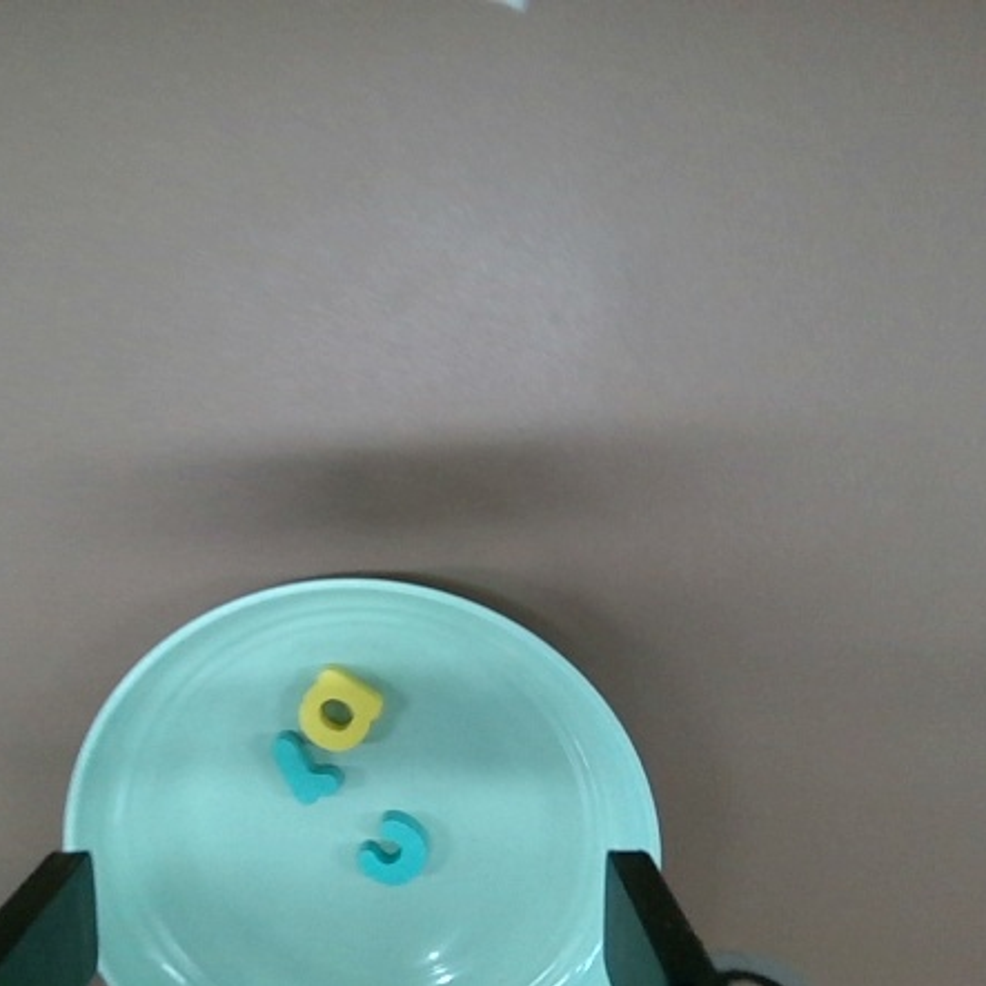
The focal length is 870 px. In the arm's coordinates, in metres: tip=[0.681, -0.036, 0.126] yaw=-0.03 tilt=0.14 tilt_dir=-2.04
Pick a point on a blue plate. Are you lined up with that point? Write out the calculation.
Blue plate: pixel (250, 944)
Going straight down, the gripper lands at: (396, 657)
Error right in the picture: about -0.055 m
Error up in the picture: about -0.108 m
Picture right, in the arm's axes = (cos(yaw), sin(yaw)) = (cos(-0.03), sin(-0.03)) = (1.000, -0.030)
Picture up, in the arm's axes = (-sin(yaw), cos(yaw)) = (0.030, 1.000)
Move = error right * picture right + error up * picture up = -0.055 * (1.000, -0.030) + (-0.108) * (0.030, 1.000) = (-0.058, -0.106) m
New position = tip + move = (0.681, -0.036) + (-0.058, -0.106) = (0.623, -0.142) m
Distance to move = sqrt((-0.058)^2 + (-0.106)^2) = 0.121 m
Lined up (within 0.02 m)? 0.121 >= 0.02, so no
